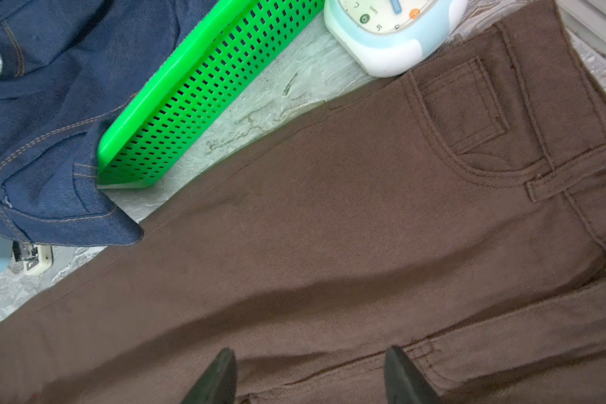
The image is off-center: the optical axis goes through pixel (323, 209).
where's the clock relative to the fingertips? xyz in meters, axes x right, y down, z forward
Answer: (0.065, -0.188, 0.110)
